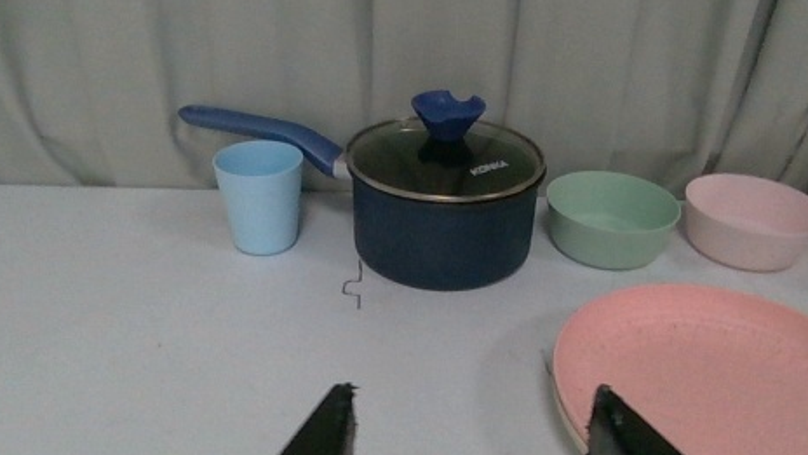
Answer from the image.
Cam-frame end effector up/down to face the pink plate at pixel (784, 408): down
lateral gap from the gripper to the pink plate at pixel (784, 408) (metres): right: 0.247
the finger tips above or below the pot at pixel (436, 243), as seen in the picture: below
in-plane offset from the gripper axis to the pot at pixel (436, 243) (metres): right: 0.024; down: 0.203
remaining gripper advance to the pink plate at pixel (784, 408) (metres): 0.261
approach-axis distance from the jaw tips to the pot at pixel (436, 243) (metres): 0.396
